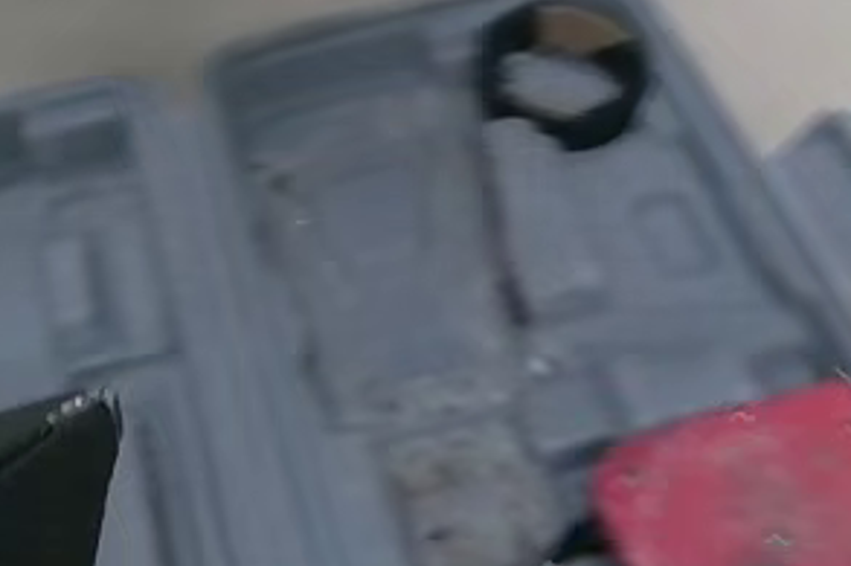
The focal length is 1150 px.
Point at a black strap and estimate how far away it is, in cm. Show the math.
Position in the image: (515, 33)
Endpoints: (483, 42), (636, 104)
Size in the image = sqrt((636 - 483)^2 + (104 - 42)^2) = 165 px
True size ≈ 4.3 cm
Distance = focal length * true size / size in the image = 1150 * 4.3 / 165 = 30.0 cm
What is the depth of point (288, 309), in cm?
25.9
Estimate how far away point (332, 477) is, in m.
0.23
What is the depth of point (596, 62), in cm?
29.8
